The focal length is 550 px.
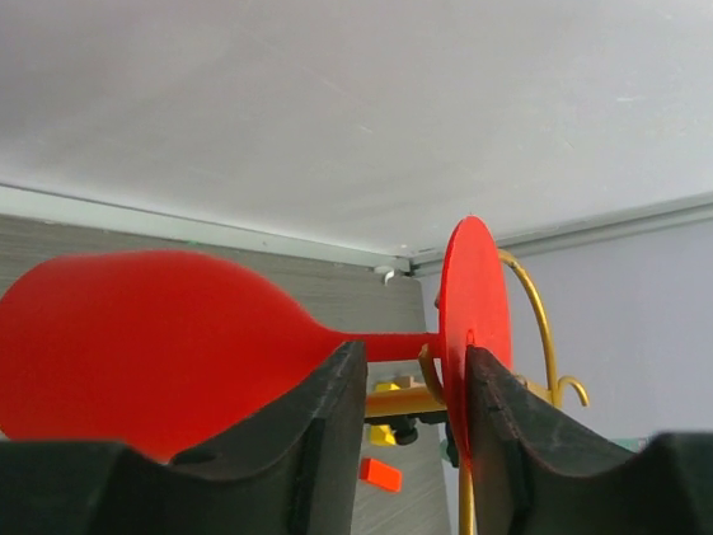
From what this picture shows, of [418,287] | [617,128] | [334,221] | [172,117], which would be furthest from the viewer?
[418,287]

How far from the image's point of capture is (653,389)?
0.723 m

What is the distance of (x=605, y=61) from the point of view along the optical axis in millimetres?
320

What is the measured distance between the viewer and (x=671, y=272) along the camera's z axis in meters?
0.726

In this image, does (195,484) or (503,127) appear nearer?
(195,484)

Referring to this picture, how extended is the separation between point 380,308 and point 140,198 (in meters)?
0.391

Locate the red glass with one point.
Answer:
(137, 343)

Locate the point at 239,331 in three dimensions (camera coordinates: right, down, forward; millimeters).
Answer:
(-38, 21, 186)

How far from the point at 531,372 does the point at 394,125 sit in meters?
0.562

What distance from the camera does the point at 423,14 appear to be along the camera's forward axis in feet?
0.856

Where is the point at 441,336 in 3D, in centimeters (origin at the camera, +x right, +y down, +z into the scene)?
(2.0, 1.6, 12.7)

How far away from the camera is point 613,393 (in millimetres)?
751

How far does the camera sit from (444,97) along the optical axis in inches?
13.64

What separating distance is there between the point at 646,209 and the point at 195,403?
70.0 cm

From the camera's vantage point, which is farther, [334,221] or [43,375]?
[334,221]

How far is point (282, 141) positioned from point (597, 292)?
57.6 centimetres

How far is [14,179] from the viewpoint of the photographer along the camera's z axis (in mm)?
399

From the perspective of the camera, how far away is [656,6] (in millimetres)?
271
